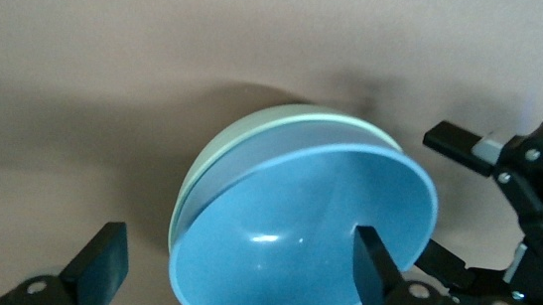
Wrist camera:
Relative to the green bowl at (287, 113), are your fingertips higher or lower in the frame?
lower
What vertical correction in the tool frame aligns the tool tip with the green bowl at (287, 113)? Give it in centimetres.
up 5.3 centimetres
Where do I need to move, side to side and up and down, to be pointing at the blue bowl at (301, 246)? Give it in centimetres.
right 3.4 centimetres; down 4.0 centimetres
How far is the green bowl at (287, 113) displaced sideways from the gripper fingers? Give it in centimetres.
right 2.1 centimetres
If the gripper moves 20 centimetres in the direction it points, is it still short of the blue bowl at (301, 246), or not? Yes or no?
no
